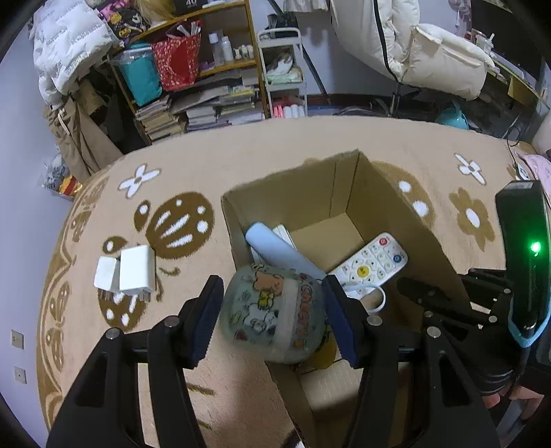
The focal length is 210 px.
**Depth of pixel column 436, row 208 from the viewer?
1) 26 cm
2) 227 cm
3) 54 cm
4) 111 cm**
1

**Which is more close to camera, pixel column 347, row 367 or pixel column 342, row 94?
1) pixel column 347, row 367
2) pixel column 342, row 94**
1

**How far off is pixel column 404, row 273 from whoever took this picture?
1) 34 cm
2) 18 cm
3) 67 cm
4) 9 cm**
2

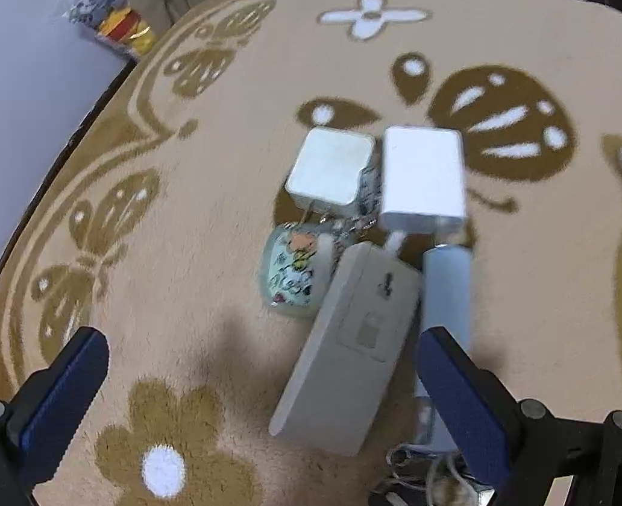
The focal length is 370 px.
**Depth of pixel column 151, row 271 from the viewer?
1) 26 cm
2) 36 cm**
1

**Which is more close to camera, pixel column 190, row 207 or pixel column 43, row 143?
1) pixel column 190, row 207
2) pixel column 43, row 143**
1

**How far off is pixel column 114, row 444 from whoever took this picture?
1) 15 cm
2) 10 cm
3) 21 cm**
3

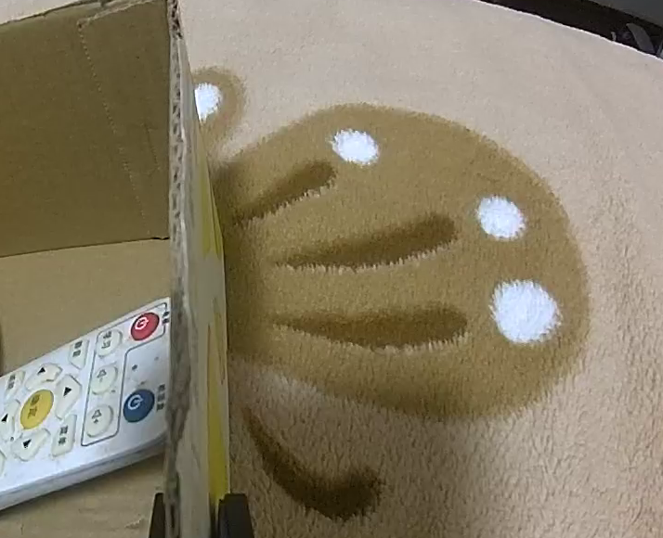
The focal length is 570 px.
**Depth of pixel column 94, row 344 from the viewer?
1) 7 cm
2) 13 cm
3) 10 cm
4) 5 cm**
2

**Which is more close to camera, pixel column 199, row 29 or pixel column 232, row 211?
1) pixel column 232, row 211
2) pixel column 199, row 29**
1

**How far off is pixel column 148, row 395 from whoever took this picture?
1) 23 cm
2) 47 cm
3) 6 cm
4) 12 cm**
4

